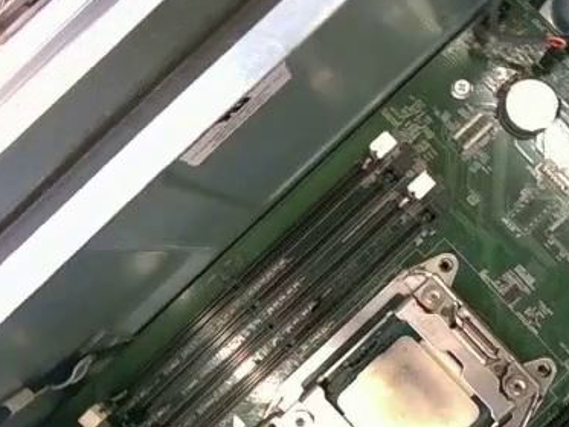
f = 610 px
The camera is separated from the cpu located at (405, 394) by 222mm.
The vector from the cpu located at (405, 394) to pixel (228, 37) has a length of 168mm.
The estimated depth of pixel (554, 202) from the camera is 227mm.
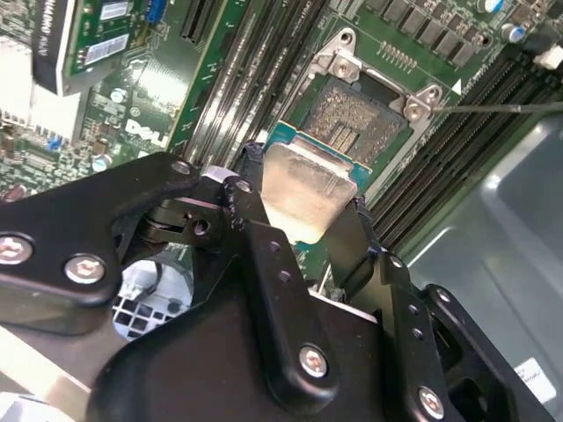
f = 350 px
The camera is separated from pixel (549, 22) by 166mm.
The vector from the cpu located at (308, 174) to pixel (313, 198) has a length of 12mm.
The estimated depth of pixel (458, 294) from the camera is 198mm.
